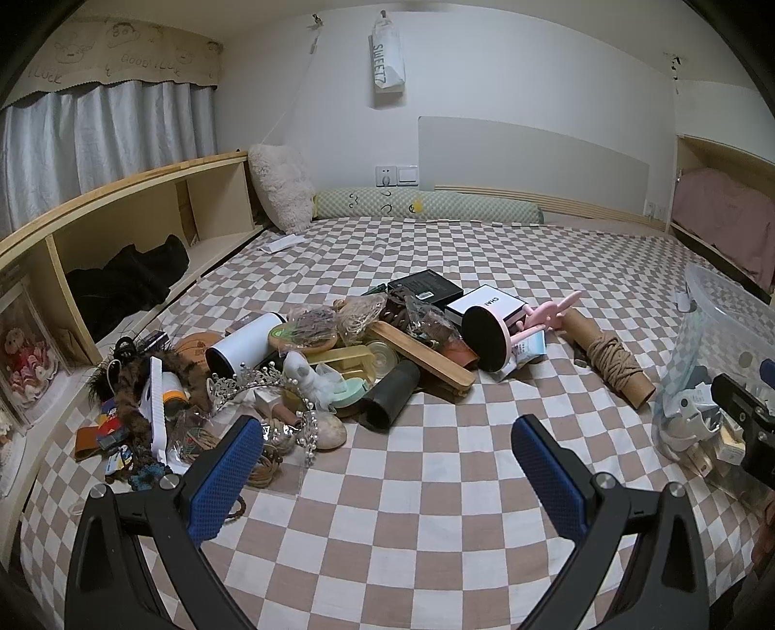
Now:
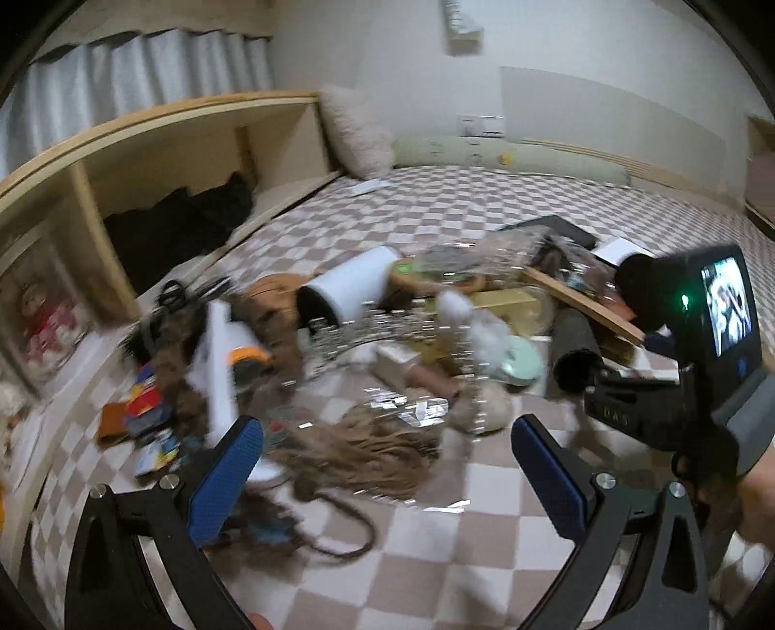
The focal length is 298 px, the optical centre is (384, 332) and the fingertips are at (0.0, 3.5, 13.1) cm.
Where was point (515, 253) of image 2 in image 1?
[364, 317]
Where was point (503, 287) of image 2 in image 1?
[353, 343]
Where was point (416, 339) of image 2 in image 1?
[280, 386]
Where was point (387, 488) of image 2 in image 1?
[252, 480]
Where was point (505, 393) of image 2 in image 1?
[337, 422]
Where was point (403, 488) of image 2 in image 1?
[261, 480]
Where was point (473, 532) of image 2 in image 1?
[303, 511]
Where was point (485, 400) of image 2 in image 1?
[319, 428]
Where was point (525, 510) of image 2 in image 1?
[341, 501]
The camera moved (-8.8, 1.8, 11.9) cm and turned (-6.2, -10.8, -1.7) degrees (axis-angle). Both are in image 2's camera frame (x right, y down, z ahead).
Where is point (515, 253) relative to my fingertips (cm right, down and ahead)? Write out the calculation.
In image 1: (364, 317)
Lens distortion: too large to triangulate
Depth: about 28.2 cm
Right of the camera: about 13.6 cm
Down from the camera: about -8.2 cm
From the fingertips = (right, down, depth) - fingertips = (13.6, -8.2, 28.2) - (0.0, 3.5, 13.1) = (13.6, -11.7, 15.1) cm
Would the fingertips close on that exact spot? no
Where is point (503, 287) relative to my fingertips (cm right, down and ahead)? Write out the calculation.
In image 1: (353, 343)
Lens distortion: too large to triangulate
Depth: about 27.7 cm
Right of the camera: about 11.9 cm
Down from the camera: about -4.5 cm
From the fingertips = (right, down, depth) - fingertips = (11.9, -4.5, 27.7) - (0.0, 3.5, 13.1) = (11.9, -8.0, 14.6) cm
Would the fingertips close on that exact spot? no
